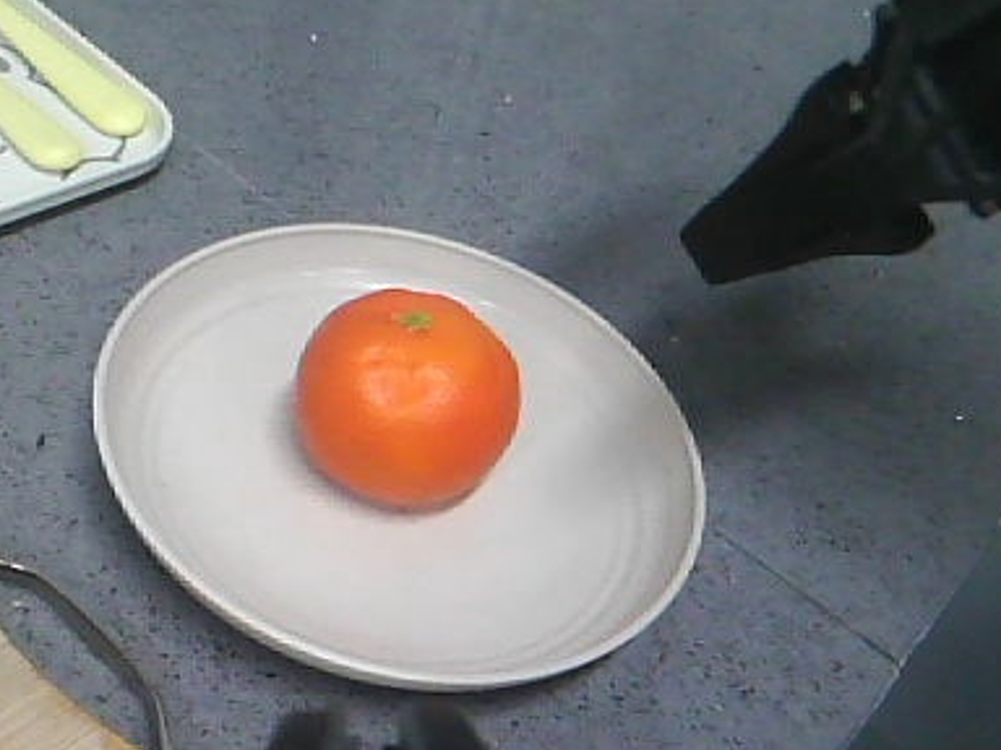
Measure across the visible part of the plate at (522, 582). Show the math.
Real size ≈ 19.6 cm
Edge pixels: (99, 358), (692, 556)
Apparent size = √((692 - 99)² + (556 - 358)²) = 625 px
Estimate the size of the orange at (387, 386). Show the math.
Real size ≈ 6.9 cm
Edge pixels: (314, 337), (496, 458)
Apparent size = √((496 - 314)² + (458 - 337)²) = 219 px
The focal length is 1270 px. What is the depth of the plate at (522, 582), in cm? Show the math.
Distance from the camera = focal length × real size / apparent size = 1270 × 19.6 / 625 = 39.8 cm
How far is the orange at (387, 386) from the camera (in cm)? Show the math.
Distance from the camera = focal length × real size / apparent size = 1270 × 6.9 / 219 = 40.0 cm
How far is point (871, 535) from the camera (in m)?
0.462
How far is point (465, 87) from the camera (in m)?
0.607
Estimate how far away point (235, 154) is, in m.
0.532
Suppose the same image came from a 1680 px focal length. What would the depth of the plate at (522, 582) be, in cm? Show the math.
Distance from the camera = focal length × real size / apparent size = 1680 × 19.6 / 625 = 52.7 cm
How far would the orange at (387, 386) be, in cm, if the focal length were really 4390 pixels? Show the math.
Distance from the camera = focal length × real size / apparent size = 4390 × 6.9 / 219 = 138.3 cm
